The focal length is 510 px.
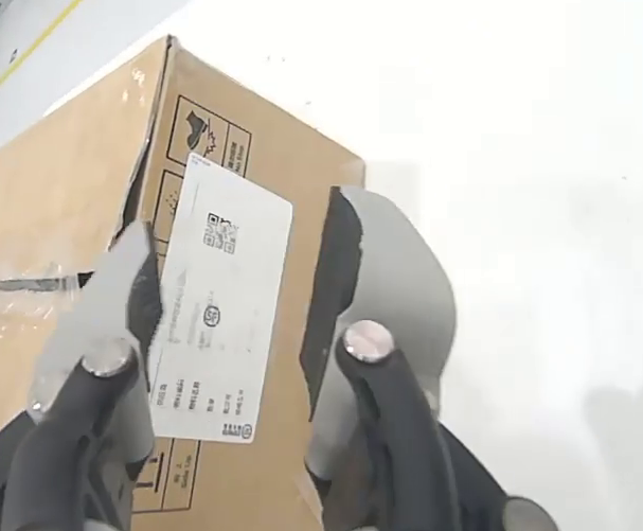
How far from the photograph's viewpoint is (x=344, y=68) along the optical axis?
0.372 metres

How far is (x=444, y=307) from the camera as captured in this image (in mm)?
99

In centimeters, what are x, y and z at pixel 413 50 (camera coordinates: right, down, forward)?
(5.9, -14.1, 33.6)

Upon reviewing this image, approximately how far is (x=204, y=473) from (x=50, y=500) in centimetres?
18.3

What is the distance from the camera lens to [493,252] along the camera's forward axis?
27.3 cm

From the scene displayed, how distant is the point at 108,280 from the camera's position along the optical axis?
0.101m

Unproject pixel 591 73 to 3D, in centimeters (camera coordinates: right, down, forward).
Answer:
(13.3, -9.5, 26.2)

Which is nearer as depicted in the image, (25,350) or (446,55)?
(25,350)

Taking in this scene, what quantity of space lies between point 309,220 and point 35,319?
0.515 ft

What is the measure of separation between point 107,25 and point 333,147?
2616mm

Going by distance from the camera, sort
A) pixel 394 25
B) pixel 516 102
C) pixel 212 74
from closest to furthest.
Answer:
pixel 212 74
pixel 516 102
pixel 394 25

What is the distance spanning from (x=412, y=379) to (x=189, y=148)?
0.175 metres

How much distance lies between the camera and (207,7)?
0.530 m

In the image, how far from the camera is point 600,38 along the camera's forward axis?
0.262m

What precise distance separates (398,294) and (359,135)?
0.267 meters

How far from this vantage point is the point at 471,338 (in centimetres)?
27.0

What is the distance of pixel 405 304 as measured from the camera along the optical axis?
0.098 m

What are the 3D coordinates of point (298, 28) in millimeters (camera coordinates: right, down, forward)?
(-21, -200, 419)

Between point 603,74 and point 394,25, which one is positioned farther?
point 394,25

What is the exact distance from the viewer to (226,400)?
24.2cm

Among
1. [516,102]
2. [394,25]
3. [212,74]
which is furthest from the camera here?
[394,25]

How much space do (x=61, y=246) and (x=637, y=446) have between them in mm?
271

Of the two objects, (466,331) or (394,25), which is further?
(394,25)
